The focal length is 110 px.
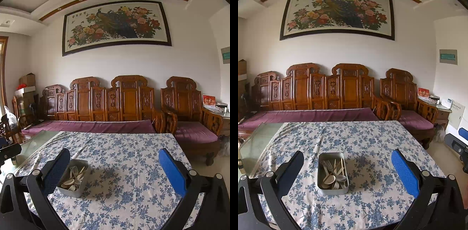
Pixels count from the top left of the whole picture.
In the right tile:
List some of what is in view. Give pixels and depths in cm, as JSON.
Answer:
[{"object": "floral tablecloth", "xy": [374, 141], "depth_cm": 69.7}]

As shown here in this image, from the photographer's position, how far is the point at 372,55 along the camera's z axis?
56.87 inches

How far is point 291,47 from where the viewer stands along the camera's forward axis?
4.009ft

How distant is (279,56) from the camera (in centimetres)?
123.8

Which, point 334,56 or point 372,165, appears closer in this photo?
point 372,165

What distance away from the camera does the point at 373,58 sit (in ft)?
4.81

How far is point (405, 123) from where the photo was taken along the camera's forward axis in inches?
44.96

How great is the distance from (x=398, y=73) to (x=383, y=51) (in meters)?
0.41

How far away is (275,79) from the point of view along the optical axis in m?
1.32

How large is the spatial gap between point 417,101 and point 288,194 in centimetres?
197.1

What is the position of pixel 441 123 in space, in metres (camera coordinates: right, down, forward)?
(1.479, 0.115, 1.369)

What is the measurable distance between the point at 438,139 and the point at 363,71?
171.9 centimetres

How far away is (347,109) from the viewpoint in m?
1.50

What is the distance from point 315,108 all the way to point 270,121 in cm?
66.3

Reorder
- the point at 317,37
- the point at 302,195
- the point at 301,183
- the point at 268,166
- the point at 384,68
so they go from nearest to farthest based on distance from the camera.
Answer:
the point at 302,195
the point at 301,183
the point at 268,166
the point at 317,37
the point at 384,68

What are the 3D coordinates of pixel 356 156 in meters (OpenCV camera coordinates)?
(0.024, 0.225, 0.567)

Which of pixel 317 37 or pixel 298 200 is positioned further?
pixel 317 37

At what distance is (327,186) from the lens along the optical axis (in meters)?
0.36
